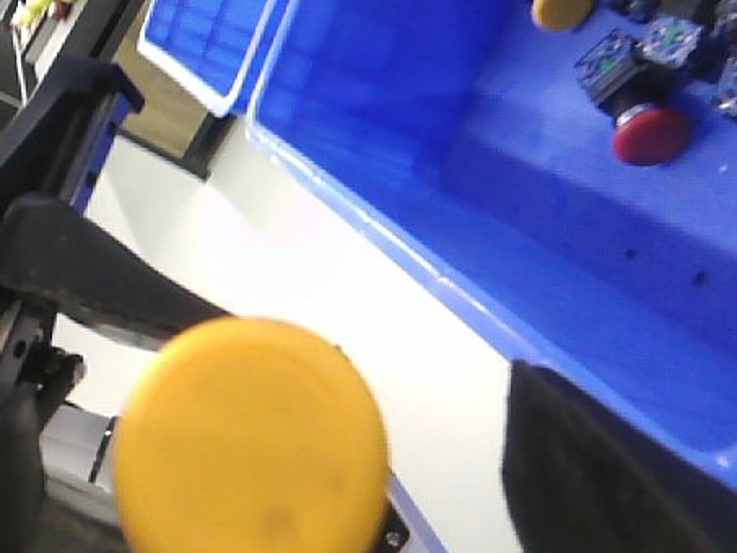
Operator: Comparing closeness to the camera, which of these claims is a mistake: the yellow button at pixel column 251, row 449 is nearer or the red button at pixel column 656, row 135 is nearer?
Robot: the red button is nearer
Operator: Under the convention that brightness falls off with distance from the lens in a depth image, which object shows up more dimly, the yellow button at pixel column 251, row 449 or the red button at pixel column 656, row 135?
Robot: the red button
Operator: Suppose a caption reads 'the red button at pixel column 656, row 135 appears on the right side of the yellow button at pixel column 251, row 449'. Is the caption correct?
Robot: yes
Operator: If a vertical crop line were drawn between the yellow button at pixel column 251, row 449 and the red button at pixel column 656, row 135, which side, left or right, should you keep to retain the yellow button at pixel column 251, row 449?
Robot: left
